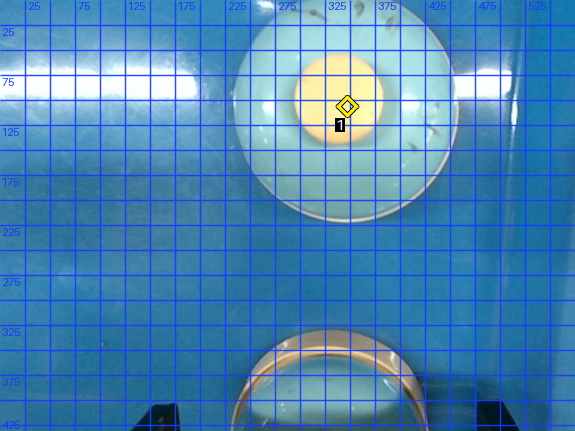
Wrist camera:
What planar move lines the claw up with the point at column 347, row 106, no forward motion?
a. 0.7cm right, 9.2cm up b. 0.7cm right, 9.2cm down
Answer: a. 0.7cm right, 9.2cm up
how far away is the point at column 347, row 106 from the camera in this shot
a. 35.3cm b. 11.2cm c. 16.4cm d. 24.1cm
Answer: b. 11.2cm
